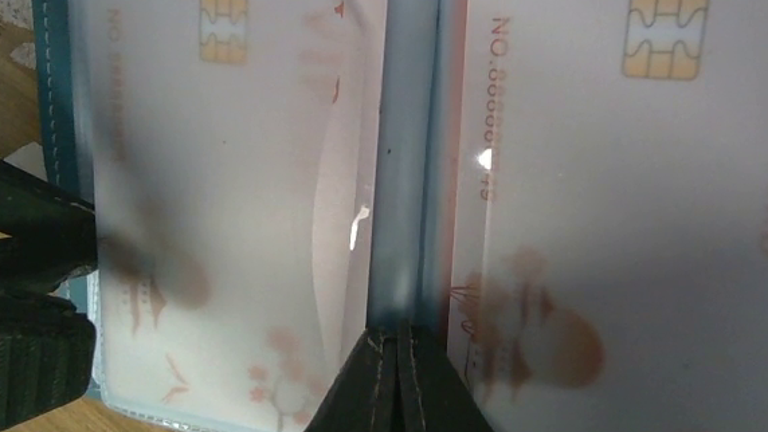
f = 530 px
(1) Which way along the image's horizontal axis does the pale whitish card at [236, 69] need to go to meet the white credit card at [637, 330]? Reply with left or right. Answer in JSON.
Solution: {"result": "right"}
(2) Vertical direction only, in the image: which way is the pale whitish card at [236, 69] from the white credit card at [637, 330], up or down? Answer in JSON.
Solution: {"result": "up"}
